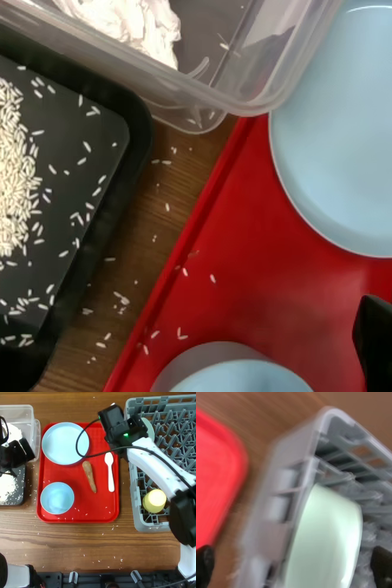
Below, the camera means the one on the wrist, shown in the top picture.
> How far ahead of the fingertips is the black tray at (x=130, y=179), measured along the gripper's pointing direction (cm)? Use a full sentence.
The forward offset of the black tray at (x=130, y=179) from the gripper's fingertips along the tool axis is 14.8 centimetres.
> In the image from the wrist camera, what shift lines the gripper up on the tissue at (x=117, y=9) (cm)? Use a full sentence.
The end effector points straight at the tissue at (x=117, y=9) after shifting 3.1 centimetres to the left and 6.4 centimetres up.
> What's the offset between my fingertips and the blue bowl at (x=231, y=371), per axis of my own frame (cm)? Use a full sentence.
Getting the fingertips onto the blue bowl at (x=231, y=371) requires moving 3.6 centimetres to the right, 12.8 centimetres down and 8.2 centimetres forward.
